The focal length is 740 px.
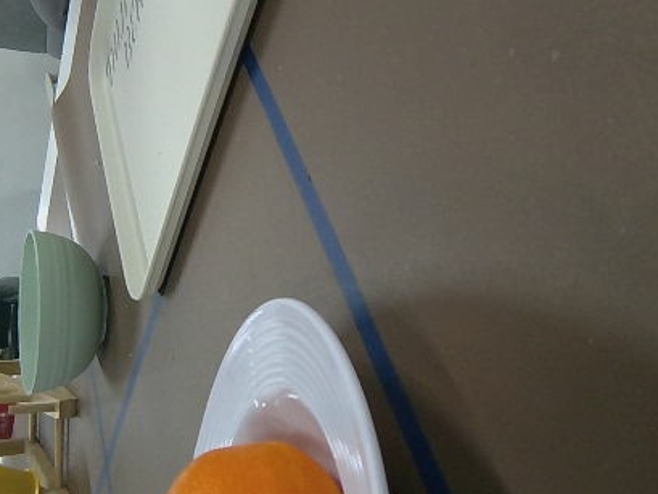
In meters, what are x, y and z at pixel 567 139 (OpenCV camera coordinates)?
(0.055, -0.025, 0.172)

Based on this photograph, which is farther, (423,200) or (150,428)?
(150,428)

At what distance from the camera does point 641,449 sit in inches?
6.06

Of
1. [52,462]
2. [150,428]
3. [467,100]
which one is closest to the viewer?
[467,100]

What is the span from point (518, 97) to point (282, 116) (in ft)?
0.470

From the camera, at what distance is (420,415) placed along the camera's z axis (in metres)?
0.222

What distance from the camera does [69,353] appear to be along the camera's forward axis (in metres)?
0.574

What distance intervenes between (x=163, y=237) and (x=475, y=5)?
0.268m

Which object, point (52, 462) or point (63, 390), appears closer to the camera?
point (63, 390)

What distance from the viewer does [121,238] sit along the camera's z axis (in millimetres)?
515

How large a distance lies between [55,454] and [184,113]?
1.643 ft

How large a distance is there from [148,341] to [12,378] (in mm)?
406

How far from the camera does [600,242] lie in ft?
0.536

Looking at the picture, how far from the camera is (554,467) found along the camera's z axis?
17.5 centimetres

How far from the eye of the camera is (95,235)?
25.82 inches

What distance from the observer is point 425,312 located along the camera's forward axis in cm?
22.0

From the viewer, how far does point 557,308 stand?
0.573 ft

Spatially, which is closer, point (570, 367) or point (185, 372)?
point (570, 367)

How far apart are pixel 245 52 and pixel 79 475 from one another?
1.691ft

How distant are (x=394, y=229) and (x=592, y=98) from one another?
85 mm

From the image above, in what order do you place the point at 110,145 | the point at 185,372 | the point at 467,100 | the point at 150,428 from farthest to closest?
1. the point at 110,145
2. the point at 150,428
3. the point at 185,372
4. the point at 467,100

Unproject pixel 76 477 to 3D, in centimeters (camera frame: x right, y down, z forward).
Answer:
(-24.3, 22.1, 71.8)

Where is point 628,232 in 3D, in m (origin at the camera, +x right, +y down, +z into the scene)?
(0.063, -0.003, 0.157)
